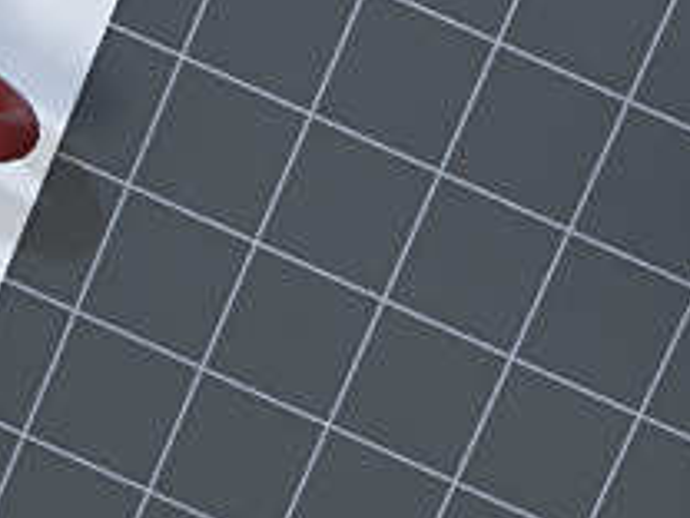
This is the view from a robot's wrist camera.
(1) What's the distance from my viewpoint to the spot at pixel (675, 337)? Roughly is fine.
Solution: roughly 34cm
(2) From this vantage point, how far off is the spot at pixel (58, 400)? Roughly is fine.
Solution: roughly 36cm
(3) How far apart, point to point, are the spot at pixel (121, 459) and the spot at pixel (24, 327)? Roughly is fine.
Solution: roughly 4cm
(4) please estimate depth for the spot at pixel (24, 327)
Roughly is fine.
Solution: roughly 36cm
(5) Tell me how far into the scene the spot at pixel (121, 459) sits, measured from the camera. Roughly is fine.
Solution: roughly 36cm
